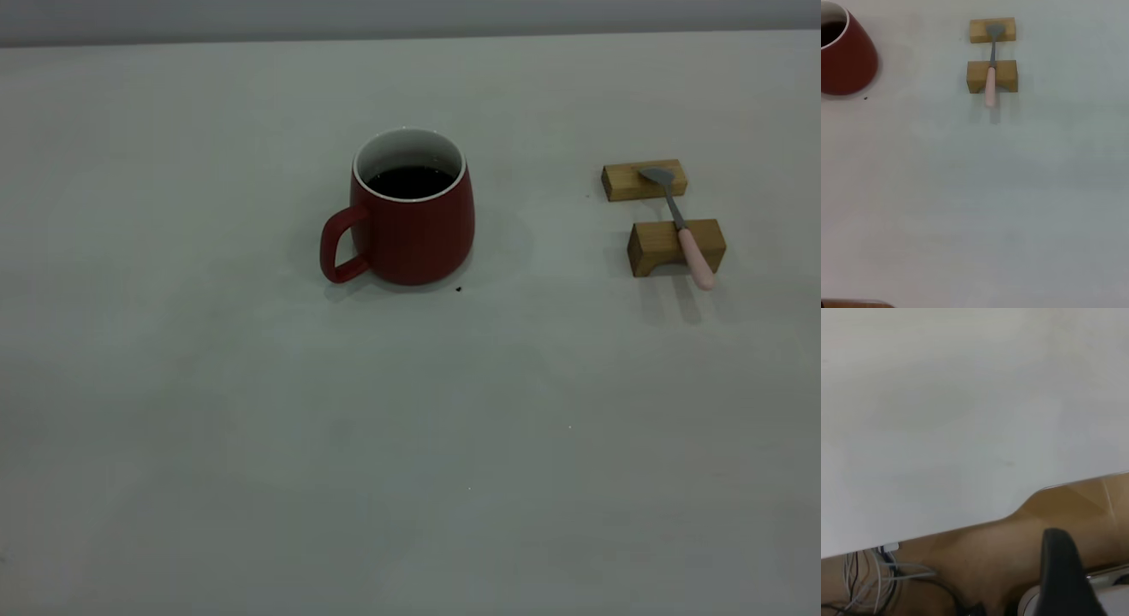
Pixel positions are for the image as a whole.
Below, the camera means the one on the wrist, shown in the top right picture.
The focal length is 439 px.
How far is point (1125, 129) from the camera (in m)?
0.536
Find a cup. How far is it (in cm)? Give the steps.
Location: (841, 54)
Edge pixels: (845, 9), (845, 94)
Size in the image = 94 - 9 = 85 px
Physical size ≈ 10.6 cm
Distance from the camera = focal length * physical size / size in the image = 439 * 10.6 / 85 = 54.7 cm
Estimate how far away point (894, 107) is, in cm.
55.2
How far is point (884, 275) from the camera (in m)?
0.457
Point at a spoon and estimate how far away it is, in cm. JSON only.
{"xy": [991, 70], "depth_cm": 53.6}
